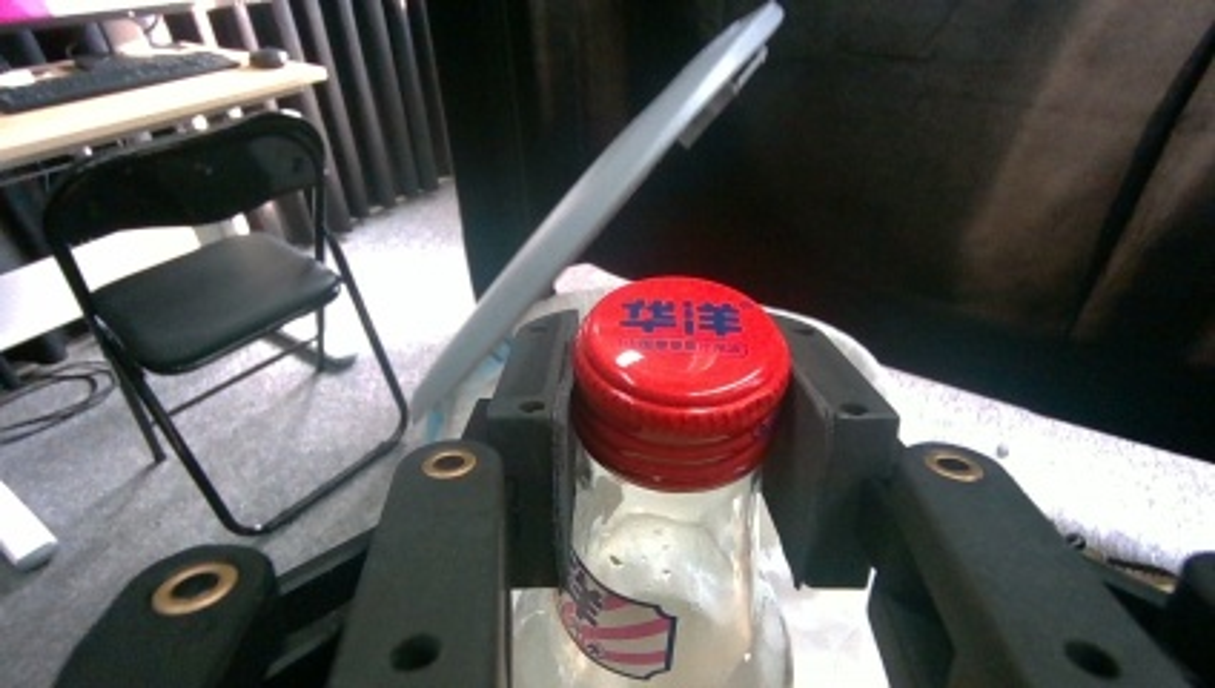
Using top-left origin pixel coordinates, which of the bottle near (660, 617) or the red cap near (680, 351) has the maximum vertical coordinate?
Answer: The bottle.
With y measured downward from the top of the image, whose center has the lower y number, the bottle near (660, 617) or the red cap near (680, 351)?
Answer: The red cap.
